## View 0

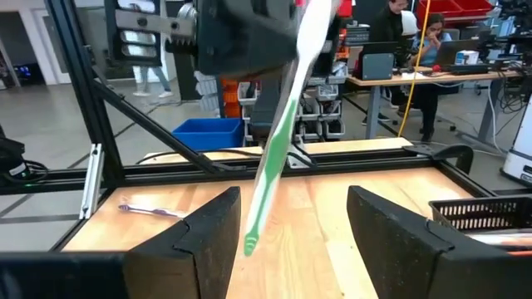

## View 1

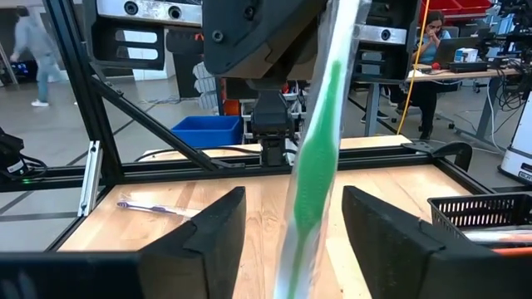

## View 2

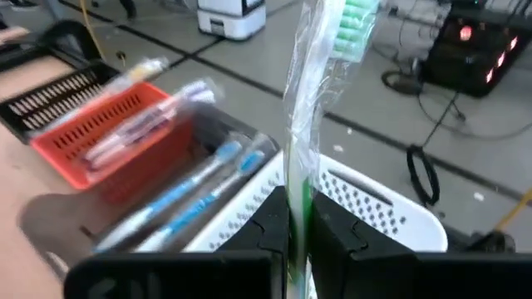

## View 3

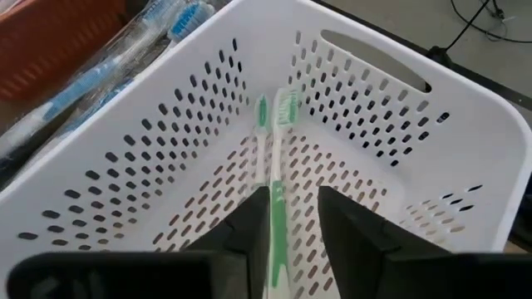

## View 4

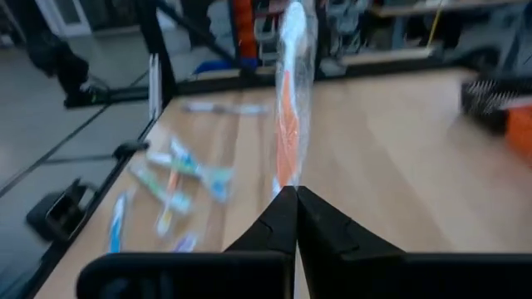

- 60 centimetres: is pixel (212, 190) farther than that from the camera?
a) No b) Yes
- a) No
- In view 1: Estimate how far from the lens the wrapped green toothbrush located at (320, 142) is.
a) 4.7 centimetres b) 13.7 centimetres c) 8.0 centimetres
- c) 8.0 centimetres
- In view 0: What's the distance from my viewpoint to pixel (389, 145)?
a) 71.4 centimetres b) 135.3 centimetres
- a) 71.4 centimetres
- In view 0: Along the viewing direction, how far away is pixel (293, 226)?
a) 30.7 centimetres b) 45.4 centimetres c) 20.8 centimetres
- b) 45.4 centimetres
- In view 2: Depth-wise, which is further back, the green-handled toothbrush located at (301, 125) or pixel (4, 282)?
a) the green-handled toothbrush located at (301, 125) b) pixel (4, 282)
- b) pixel (4, 282)
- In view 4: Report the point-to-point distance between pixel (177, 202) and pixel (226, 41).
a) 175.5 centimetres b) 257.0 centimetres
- b) 257.0 centimetres
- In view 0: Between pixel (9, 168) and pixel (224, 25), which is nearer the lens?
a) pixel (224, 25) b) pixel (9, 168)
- a) pixel (224, 25)
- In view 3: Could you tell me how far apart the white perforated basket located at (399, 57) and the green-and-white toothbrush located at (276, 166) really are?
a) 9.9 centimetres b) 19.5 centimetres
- a) 9.9 centimetres
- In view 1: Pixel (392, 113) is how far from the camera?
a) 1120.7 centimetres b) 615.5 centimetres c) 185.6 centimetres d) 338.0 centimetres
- d) 338.0 centimetres
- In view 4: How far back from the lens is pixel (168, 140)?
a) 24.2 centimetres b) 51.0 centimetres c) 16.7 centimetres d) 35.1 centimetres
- b) 51.0 centimetres
